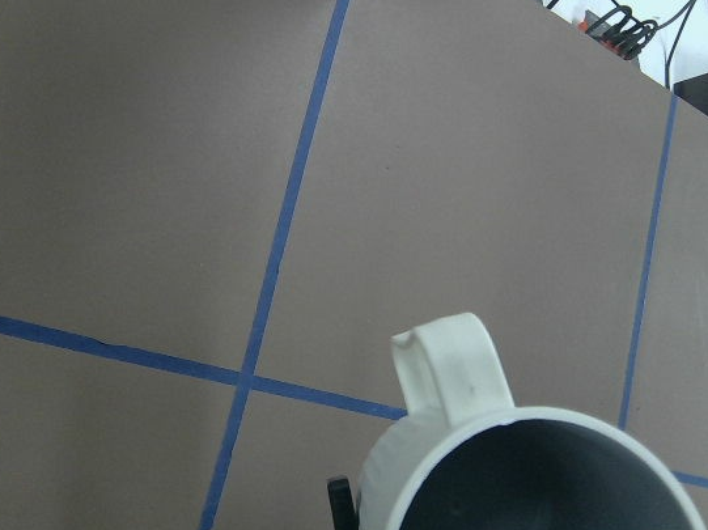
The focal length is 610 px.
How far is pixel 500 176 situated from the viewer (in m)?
0.544

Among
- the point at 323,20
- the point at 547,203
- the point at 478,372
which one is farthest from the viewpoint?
the point at 547,203

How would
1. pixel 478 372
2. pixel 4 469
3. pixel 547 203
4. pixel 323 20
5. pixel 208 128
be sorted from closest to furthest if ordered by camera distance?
pixel 478 372 < pixel 4 469 < pixel 208 128 < pixel 323 20 < pixel 547 203

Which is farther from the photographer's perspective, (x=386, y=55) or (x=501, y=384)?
(x=386, y=55)

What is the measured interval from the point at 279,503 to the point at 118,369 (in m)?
0.148

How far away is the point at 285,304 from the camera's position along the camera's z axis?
1.438 ft

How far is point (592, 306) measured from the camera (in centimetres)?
59.4

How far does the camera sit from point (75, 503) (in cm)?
36.6

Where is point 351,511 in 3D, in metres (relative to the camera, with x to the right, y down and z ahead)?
(-0.001, 0.078, 0.195)

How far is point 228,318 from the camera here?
0.417 metres

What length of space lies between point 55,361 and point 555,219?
0.437 metres

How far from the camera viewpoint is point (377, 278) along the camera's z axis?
47.7cm

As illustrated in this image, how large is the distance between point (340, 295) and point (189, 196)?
0.438ft

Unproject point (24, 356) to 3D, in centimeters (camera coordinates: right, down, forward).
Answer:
(-19.5, 5.4, 35.5)

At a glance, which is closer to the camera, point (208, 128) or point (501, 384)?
point (501, 384)

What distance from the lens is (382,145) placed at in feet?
1.589

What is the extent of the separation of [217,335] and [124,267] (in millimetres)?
76

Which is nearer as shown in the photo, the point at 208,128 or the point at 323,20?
the point at 208,128

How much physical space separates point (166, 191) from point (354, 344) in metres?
0.178

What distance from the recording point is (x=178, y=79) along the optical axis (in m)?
0.407

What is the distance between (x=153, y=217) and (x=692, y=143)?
59.5 centimetres

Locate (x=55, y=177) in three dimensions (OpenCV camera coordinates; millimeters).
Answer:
(-183, -54, 367)

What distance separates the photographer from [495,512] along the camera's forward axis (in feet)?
0.754
